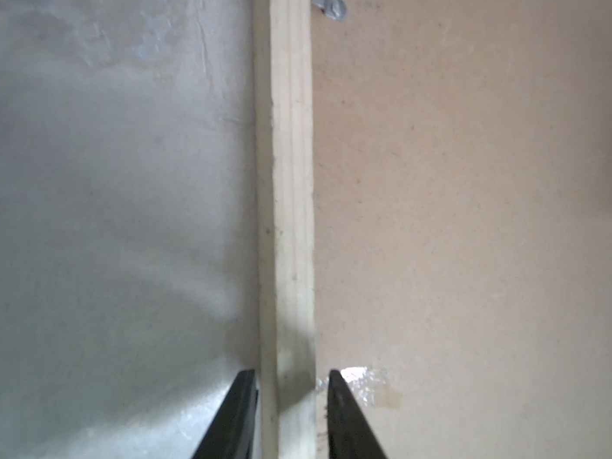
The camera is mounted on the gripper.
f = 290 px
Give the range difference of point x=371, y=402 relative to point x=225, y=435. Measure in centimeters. 6.6 cm.
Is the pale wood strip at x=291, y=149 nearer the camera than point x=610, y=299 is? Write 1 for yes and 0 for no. 1
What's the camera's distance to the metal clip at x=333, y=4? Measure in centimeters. 11.4 cm.
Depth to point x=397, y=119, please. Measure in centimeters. 13.3 cm.
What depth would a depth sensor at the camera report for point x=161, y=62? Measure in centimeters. 9.5 cm.
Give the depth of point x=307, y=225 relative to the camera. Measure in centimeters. 9.8 cm.
